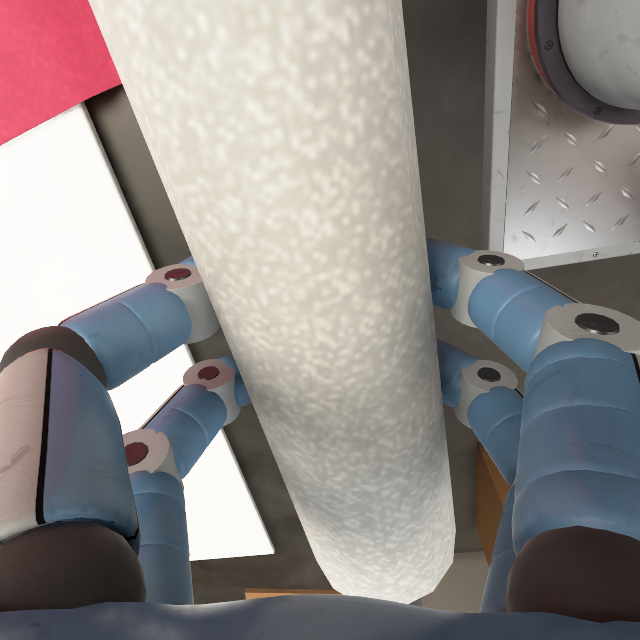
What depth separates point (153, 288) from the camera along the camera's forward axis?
95mm

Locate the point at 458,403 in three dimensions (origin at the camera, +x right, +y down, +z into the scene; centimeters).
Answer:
(4.4, 2.6, 12.7)

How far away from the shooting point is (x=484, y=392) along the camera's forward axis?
11.6cm

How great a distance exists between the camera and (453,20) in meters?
0.772

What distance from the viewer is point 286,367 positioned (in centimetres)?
8.7

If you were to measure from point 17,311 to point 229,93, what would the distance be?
0.292 meters

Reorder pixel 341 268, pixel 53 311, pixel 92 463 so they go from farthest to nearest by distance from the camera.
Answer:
pixel 53 311, pixel 341 268, pixel 92 463

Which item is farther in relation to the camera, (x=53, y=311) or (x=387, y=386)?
(x=53, y=311)

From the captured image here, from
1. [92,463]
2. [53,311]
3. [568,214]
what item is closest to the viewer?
[92,463]

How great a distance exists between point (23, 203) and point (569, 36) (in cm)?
36.0

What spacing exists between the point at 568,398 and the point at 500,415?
0.172 ft

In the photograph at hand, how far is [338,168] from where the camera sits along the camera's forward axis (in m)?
0.068

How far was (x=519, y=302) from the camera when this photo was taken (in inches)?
3.44

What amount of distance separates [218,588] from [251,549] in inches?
4.43

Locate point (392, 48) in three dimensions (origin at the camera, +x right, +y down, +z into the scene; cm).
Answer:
(1.2, -4.6, 6.8)

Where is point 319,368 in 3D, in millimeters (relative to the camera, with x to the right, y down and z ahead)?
(0, 10, 86)

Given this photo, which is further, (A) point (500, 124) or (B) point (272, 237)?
(A) point (500, 124)

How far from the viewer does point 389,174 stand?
74 mm

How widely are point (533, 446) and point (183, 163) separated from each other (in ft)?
0.238

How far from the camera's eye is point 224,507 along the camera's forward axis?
38.7 centimetres

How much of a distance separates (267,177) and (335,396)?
4.8 cm

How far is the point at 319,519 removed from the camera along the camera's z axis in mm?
119

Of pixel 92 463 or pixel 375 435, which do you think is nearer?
pixel 92 463
